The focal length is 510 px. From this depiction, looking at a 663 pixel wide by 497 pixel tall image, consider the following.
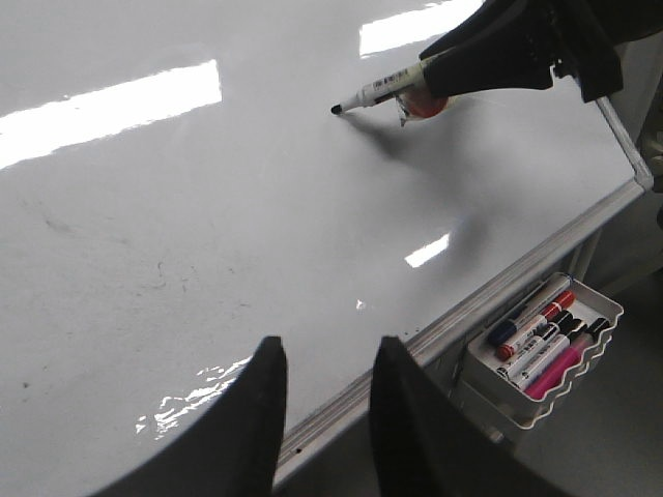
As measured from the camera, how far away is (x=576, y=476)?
116.8 centimetres

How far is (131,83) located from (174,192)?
6.2cm

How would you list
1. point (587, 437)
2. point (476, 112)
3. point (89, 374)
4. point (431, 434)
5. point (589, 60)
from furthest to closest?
point (587, 437)
point (476, 112)
point (589, 60)
point (89, 374)
point (431, 434)

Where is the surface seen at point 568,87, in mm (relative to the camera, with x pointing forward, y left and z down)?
(500, -229, -136)

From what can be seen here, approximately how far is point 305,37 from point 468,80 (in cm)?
11.0

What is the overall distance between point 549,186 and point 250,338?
0.987 ft

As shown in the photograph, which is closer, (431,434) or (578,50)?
(431,434)

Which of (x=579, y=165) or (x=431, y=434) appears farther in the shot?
(x=579, y=165)

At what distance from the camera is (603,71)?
0.268 m

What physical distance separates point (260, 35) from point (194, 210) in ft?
0.404

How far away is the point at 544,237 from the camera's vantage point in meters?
0.417

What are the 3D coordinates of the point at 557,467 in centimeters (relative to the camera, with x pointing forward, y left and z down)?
(118.3, -51.7, 55.0)

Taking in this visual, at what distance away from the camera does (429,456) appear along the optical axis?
0.071 metres

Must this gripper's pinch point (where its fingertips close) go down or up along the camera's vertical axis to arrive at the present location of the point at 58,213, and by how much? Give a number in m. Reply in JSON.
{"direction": "up", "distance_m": 0.039}

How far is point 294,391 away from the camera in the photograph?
0.903 feet

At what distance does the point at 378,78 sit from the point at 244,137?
0.381ft

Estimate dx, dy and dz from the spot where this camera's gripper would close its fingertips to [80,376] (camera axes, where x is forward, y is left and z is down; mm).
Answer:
(113, 112, 33)

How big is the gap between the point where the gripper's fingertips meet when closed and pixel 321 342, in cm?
17.8

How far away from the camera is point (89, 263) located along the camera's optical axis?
243 mm

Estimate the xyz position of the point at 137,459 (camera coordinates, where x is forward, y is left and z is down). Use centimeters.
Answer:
(23.2, 8.8, 10.4)

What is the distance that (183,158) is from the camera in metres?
0.278

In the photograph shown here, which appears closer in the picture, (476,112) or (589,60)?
(589,60)

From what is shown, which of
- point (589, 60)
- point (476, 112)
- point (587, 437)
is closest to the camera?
point (589, 60)

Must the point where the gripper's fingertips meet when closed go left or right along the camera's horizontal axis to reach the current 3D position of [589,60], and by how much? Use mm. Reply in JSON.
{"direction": "right", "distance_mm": 135}

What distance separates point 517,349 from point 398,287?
0.264 meters

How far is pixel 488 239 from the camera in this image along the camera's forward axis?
15.19 inches

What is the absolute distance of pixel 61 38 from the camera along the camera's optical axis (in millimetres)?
260
